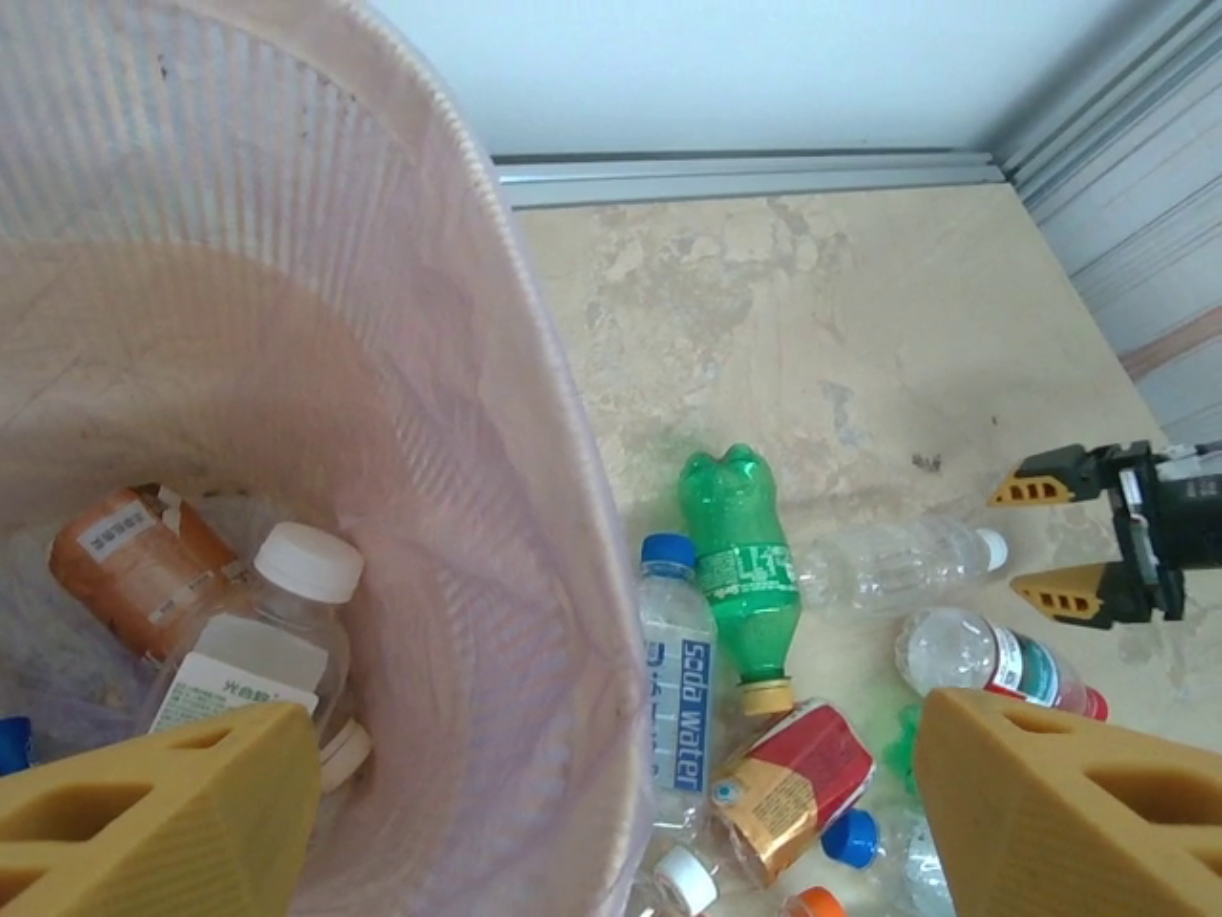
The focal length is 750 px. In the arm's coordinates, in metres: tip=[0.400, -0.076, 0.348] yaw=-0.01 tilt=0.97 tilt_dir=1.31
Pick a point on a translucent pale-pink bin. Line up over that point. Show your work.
Translucent pale-pink bin: at (556, 449)
Going straight down, the gripper lands at: (380, 804)
Gap right in the picture ≈ -0.001 m
Gap up in the picture ≈ 0.054 m
Picture right, in the arm's axes = (cos(yaw), sin(yaw)) = (cos(-0.01), sin(-0.01)) = (1.000, -0.010)
Picture up, in the arm's axes = (-sin(yaw), cos(yaw)) = (0.010, 1.000)
Move = gap right × picture right + gap up × picture up = -0.001 × (1.000, -0.010) + 0.054 × (0.010, 1.000) = (0.000, 0.054) m
New position = tip + move = (0.400, -0.076) + (0.000, 0.054) = (0.400, -0.022) m
Distance to move = √(0.000² + 0.054²) = 0.054 m
Lined up before the move (within 0.02 m)? 0.054 ≥ 0.02, so no
